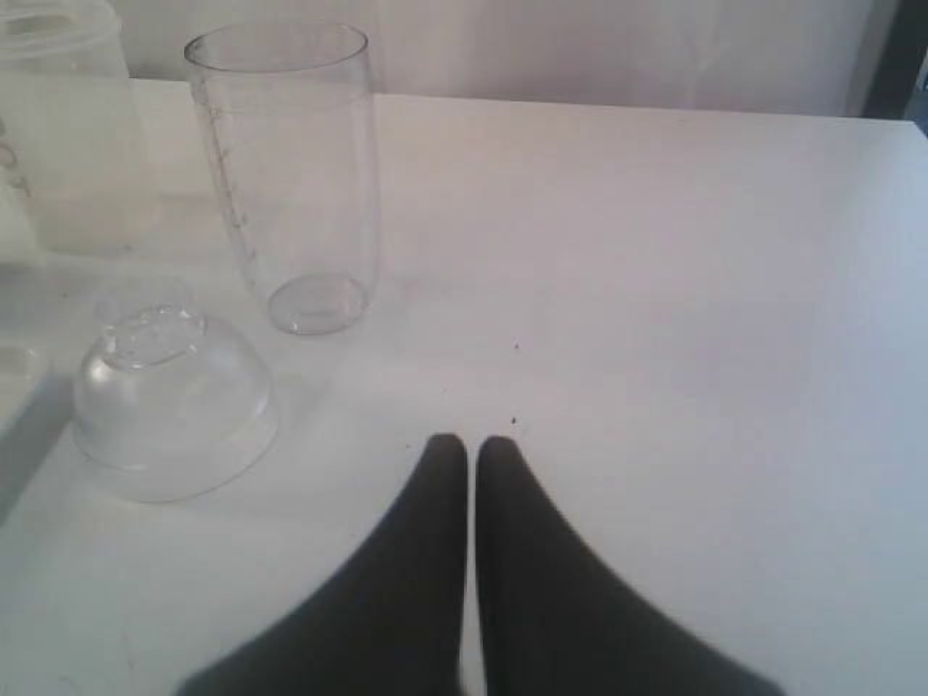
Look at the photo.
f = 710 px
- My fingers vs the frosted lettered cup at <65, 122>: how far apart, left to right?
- Around 23.7 cm to the left.
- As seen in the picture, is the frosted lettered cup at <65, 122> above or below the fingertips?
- In the picture, the frosted lettered cup at <65, 122> is above the fingertips.
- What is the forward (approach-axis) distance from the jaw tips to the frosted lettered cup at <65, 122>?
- Estimated 35.4 cm.
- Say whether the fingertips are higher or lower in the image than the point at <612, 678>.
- In the image, the fingertips appear higher than the point at <612, 678>.
